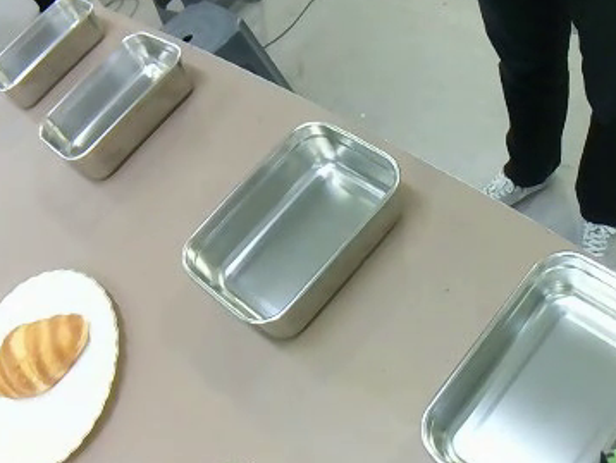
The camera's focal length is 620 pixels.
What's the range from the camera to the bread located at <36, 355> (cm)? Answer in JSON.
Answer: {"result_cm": 56.0}
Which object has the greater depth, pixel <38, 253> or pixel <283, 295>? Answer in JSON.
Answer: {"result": "pixel <38, 253>"}
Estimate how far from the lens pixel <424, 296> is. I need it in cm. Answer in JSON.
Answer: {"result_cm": 50.6}
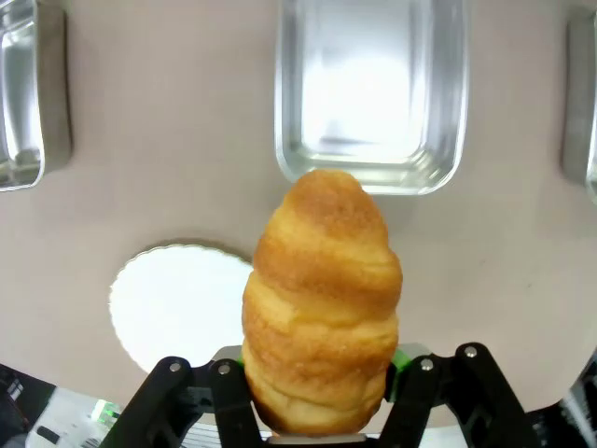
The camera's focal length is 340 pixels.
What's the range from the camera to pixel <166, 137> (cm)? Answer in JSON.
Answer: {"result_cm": 27.2}
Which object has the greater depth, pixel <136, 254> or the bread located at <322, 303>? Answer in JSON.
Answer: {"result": "pixel <136, 254>"}
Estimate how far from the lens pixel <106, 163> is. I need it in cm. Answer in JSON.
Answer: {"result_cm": 28.3}
